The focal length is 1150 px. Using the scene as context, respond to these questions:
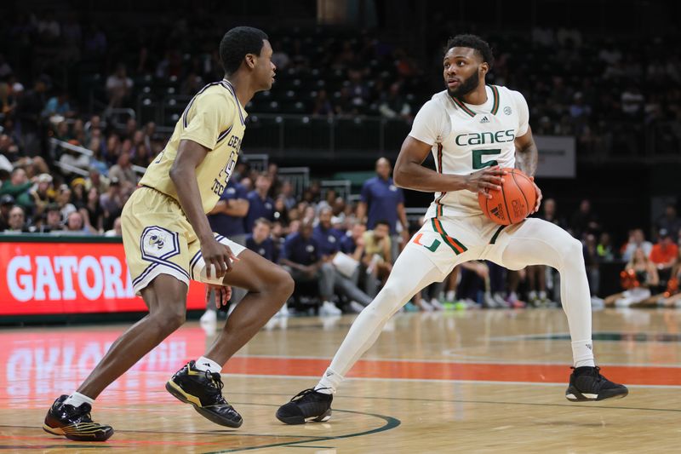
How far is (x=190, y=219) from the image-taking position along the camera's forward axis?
17.5 ft

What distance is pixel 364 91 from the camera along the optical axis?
90.8ft

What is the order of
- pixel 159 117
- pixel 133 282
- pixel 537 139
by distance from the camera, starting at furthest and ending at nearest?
pixel 537 139 > pixel 159 117 > pixel 133 282

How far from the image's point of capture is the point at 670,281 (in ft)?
70.1

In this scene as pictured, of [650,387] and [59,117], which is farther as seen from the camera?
[59,117]

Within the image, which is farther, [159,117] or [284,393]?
[159,117]

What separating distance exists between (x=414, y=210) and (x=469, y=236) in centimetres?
1737

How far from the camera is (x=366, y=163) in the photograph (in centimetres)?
2675

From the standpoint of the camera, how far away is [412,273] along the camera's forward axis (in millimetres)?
6191

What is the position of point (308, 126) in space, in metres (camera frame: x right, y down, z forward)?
(-0.70, -2.21, 25.33)

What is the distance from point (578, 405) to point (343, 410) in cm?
135

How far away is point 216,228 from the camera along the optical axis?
14641mm

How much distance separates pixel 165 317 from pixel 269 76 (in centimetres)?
137

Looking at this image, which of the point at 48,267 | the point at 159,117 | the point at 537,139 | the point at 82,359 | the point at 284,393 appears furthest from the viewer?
the point at 537,139

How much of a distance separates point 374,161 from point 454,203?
791 inches

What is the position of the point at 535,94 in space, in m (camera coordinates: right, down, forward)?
(5.03, -3.44, 29.78)

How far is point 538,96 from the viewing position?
29672mm

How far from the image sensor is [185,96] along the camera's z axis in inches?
936

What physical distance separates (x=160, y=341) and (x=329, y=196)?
16.0 m

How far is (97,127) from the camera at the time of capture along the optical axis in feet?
66.3

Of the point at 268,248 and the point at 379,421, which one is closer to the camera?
the point at 379,421

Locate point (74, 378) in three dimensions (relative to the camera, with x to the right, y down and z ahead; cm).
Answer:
(-190, 108, 823)

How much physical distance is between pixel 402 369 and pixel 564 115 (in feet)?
68.0
